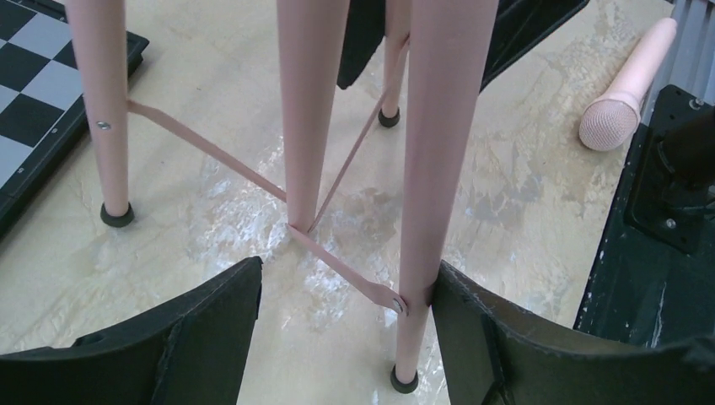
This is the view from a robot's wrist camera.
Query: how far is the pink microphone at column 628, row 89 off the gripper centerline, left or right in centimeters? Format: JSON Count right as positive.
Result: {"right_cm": 27.5}
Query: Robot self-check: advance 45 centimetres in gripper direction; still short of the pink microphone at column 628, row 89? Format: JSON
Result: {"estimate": false}
